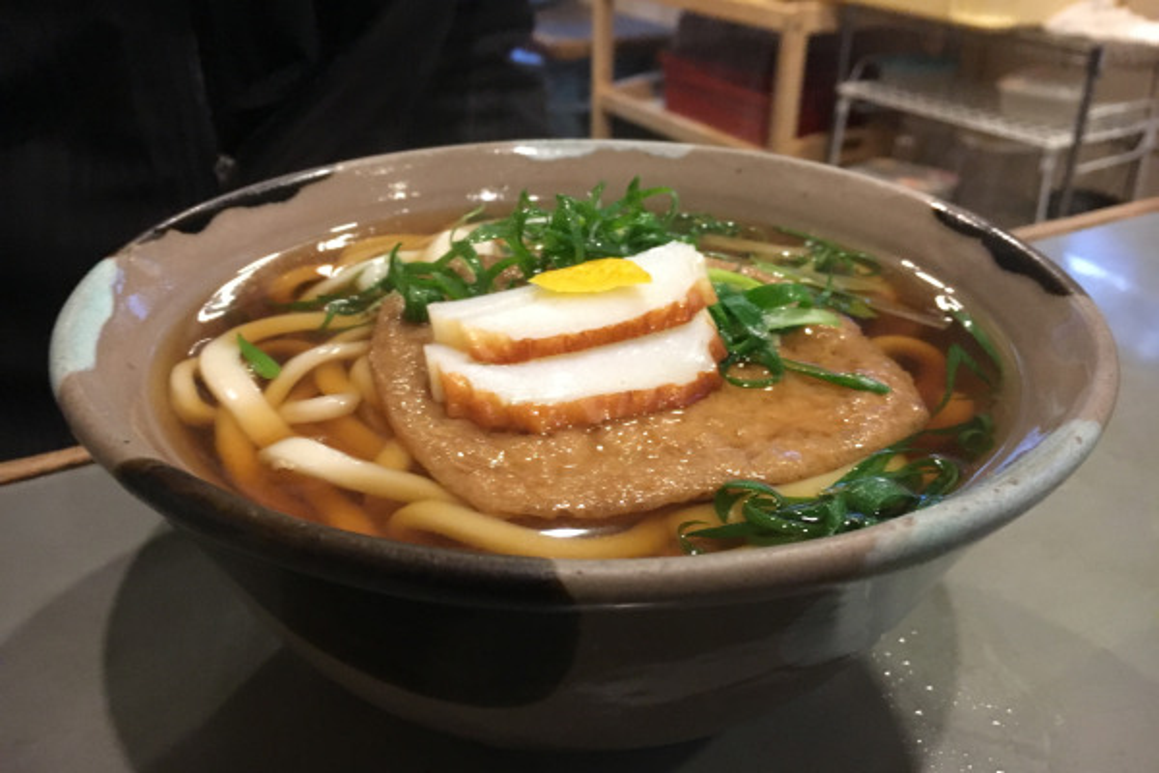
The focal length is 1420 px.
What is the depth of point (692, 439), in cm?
30.1
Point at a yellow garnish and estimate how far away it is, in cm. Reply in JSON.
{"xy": [593, 277], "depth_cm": 31.0}
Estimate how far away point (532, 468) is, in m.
0.293
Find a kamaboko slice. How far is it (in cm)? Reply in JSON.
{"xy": [580, 379], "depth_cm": 30.2}
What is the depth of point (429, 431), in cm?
30.6
